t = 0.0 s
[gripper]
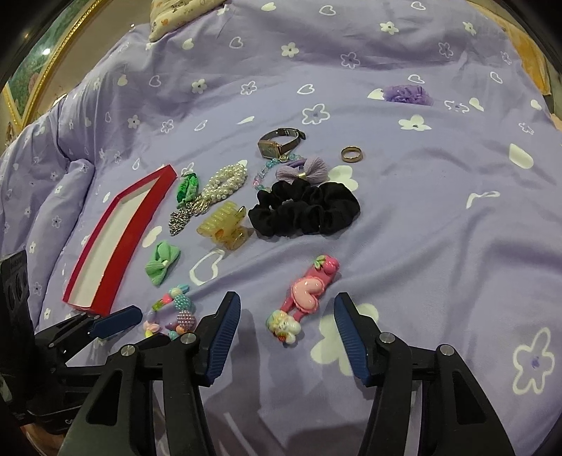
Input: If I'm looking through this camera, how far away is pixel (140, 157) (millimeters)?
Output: The range from the camera to pixel (140, 157) is 478 millimetres.
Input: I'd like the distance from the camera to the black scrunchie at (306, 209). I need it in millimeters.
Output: The distance between the camera and the black scrunchie at (306, 209) comes out to 155 millimetres.
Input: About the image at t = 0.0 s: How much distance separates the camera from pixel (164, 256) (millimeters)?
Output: The depth at pixel (164, 256) is 193 millimetres.
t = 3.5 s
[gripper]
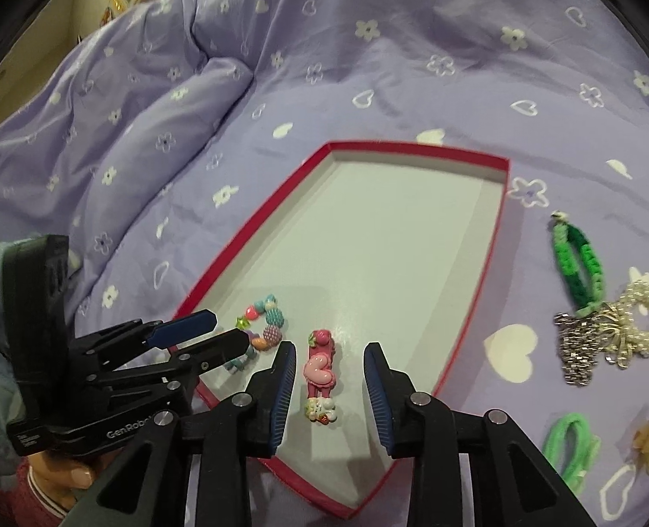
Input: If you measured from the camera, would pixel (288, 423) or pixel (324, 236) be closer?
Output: Between pixel (288, 423) and pixel (324, 236), the one that comes first in depth is pixel (288, 423).
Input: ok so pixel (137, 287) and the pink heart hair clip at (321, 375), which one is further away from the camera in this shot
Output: Comparing the pink heart hair clip at (321, 375) and pixel (137, 287), the more distant object is pixel (137, 287).
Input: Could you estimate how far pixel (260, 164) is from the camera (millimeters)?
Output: Looking through the camera, pixel (260, 164) is about 371 millimetres away.
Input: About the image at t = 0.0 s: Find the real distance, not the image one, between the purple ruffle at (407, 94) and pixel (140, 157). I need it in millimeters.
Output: Taking depth into account, the purple ruffle at (407, 94) and pixel (140, 157) are 641 millimetres apart.
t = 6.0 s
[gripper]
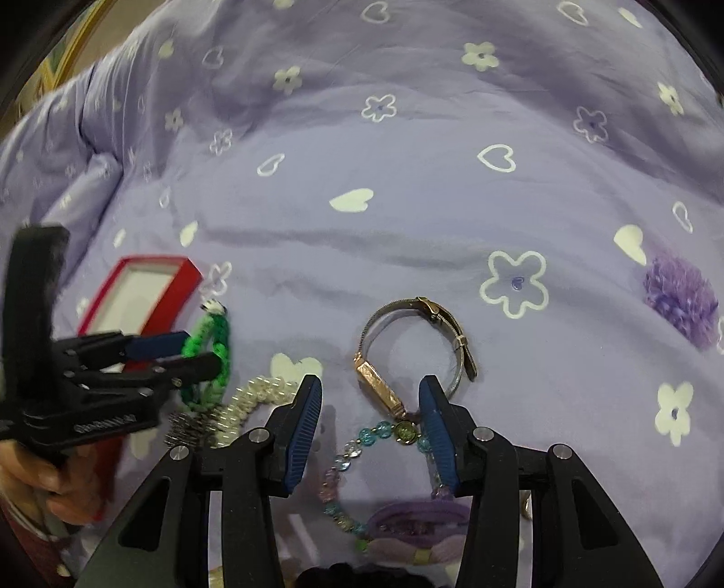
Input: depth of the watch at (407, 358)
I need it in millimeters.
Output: The depth of the watch at (407, 358) is 146 millimetres.
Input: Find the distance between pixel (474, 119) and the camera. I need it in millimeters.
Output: Relative to the camera, pixel (474, 119) sits at a depth of 228 millimetres.
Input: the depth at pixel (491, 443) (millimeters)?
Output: The camera is separated from pixel (491, 443) by 72 millimetres.
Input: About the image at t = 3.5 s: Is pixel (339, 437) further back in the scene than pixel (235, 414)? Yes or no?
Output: yes
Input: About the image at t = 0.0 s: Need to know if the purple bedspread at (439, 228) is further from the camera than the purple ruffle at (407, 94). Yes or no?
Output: no
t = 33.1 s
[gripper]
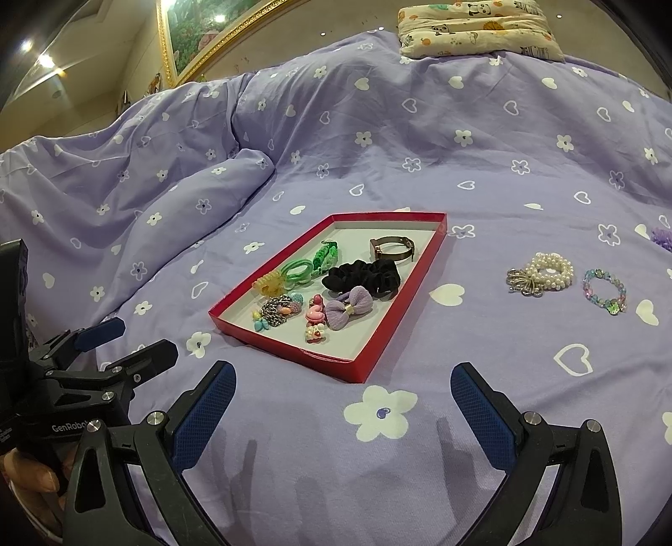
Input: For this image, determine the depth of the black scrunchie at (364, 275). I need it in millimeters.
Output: The range from the camera to the black scrunchie at (364, 275) is 278 millimetres.
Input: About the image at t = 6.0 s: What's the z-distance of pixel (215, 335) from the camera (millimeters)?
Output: The depth of pixel (215, 335) is 184 millimetres.
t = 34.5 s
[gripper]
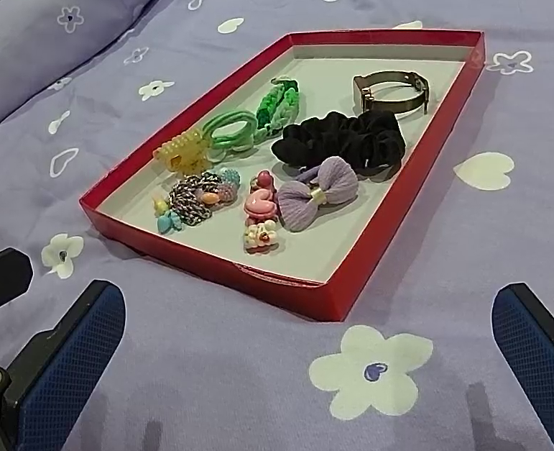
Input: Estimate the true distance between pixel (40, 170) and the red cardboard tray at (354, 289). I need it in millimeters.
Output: distance from pixel (40, 170) to the red cardboard tray at (354, 289) is roughly 364 millimetres
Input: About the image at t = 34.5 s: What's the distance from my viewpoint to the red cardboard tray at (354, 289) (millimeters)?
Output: The camera sees the red cardboard tray at (354, 289) at a depth of 195 millimetres.
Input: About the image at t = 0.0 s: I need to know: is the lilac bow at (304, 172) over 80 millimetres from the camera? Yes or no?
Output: yes
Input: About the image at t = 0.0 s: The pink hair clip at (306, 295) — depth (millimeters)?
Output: The pink hair clip at (306, 295) sits 122 millimetres from the camera.
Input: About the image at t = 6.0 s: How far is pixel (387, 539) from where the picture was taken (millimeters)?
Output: Seen from the camera, pixel (387, 539) lies at a depth of 86 millimetres.
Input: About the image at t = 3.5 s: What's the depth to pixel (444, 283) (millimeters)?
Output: Seen from the camera, pixel (444, 283) lies at a depth of 172 millimetres.
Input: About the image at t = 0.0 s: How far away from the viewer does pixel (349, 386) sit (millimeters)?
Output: The depth of pixel (349, 386) is 87 millimetres.
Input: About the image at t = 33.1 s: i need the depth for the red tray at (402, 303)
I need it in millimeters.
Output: The range from the camera to the red tray at (402, 303) is 230 millimetres.
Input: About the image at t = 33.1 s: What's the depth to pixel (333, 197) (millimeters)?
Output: The distance between the lens and pixel (333, 197) is 569 millimetres.
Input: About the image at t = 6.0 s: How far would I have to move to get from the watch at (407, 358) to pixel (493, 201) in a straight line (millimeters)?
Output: The Euclidean distance from the watch at (407, 358) to pixel (493, 201) measures 142 millimetres.
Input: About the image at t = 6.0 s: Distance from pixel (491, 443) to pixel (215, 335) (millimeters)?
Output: A string stretched from pixel (215, 335) to pixel (491, 443) would measure 189 millimetres.
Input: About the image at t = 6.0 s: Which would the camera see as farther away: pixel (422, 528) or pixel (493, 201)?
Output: When pixel (422, 528) and pixel (493, 201) are compared by camera distance, the farther is pixel (493, 201).
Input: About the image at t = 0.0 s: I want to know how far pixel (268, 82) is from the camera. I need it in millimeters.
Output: Pixel (268, 82) sits 404 millimetres from the camera.
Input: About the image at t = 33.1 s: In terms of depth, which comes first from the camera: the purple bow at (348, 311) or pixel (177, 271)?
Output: Comparing the purple bow at (348, 311) with pixel (177, 271), the nearer to the camera is the purple bow at (348, 311).
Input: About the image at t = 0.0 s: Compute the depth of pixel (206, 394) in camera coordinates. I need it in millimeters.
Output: The depth of pixel (206, 394) is 104 millimetres.
